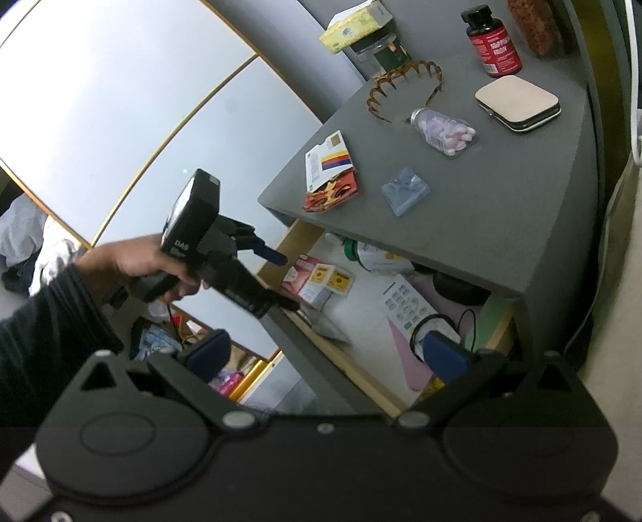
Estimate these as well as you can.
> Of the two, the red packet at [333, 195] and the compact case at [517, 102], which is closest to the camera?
It looks like the compact case is nearer.
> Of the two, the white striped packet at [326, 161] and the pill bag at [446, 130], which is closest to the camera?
It looks like the pill bag is nearer.
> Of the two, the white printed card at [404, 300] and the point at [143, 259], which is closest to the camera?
It looks like the point at [143, 259] is nearer.
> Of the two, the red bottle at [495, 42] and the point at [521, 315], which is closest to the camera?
It looks like the point at [521, 315] is nearer.
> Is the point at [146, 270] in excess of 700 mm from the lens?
No.
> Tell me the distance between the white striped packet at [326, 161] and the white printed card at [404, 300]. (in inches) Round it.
Close to 9 in.
